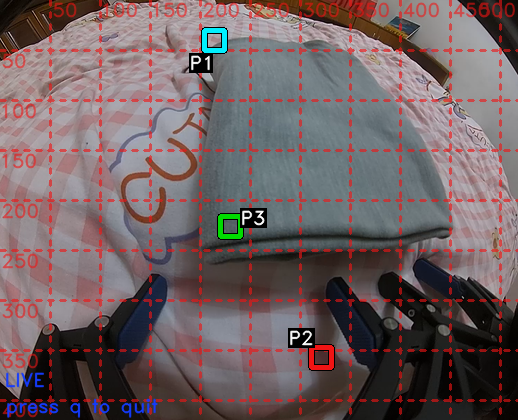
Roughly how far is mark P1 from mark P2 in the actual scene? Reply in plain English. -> The estimated distance from mark P2 to mark P1 is 45.1cm.
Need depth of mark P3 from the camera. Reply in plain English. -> The depth at mark P3 is 7.6cm.
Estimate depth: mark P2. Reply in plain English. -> In this image, the depth of mark P2 is roughly 9.4cm.
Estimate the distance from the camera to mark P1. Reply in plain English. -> The estimated depth of mark P1 from the camera is 28.8cm.
